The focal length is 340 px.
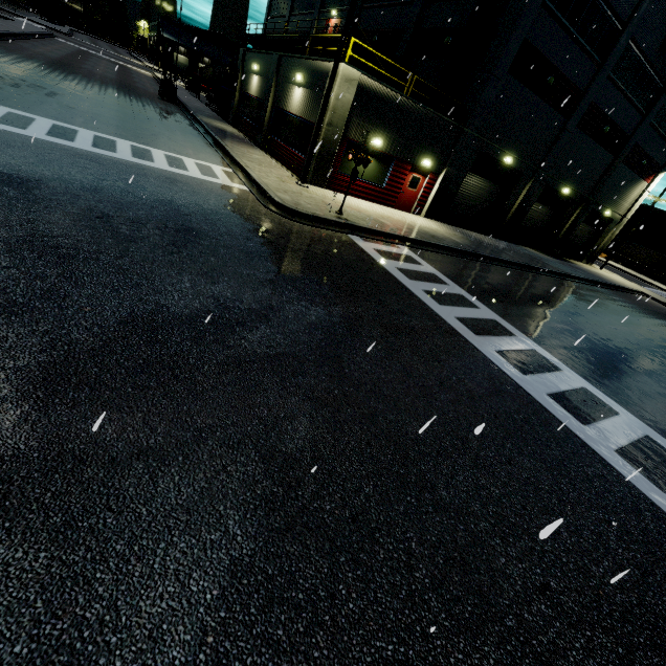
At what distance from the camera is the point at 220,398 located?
3894 mm

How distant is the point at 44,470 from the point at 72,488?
284 millimetres

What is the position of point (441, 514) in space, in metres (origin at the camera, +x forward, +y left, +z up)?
(3.62, -1.17, -1.96)

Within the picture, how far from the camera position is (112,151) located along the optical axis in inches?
413

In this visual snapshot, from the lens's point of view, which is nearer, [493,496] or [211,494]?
[211,494]

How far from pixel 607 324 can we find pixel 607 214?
22.2m

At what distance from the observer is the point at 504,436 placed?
205 inches

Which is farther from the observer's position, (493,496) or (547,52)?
(547,52)

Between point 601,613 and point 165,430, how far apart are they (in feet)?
15.3

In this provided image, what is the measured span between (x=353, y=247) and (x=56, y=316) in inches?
327

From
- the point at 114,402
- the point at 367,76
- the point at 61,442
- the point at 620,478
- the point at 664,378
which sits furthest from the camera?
the point at 367,76

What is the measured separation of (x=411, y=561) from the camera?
3.09 meters

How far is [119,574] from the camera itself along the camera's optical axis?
7.62ft

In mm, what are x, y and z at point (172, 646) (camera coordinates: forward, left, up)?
(2124, 1016, -1982)

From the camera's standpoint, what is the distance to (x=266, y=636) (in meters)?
2.32

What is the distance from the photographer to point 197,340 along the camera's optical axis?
4.58 meters

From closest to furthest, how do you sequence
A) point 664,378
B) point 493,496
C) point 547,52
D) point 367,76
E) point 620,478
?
point 493,496 → point 620,478 → point 664,378 → point 367,76 → point 547,52

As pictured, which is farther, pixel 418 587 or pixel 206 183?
pixel 206 183

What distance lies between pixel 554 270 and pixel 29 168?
2463cm

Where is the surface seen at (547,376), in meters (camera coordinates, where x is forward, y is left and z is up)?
(7.68, -4.92, -0.99)

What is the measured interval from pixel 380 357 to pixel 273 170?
13661mm

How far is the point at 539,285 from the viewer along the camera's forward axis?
16743 mm

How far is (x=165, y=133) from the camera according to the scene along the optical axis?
15785 mm
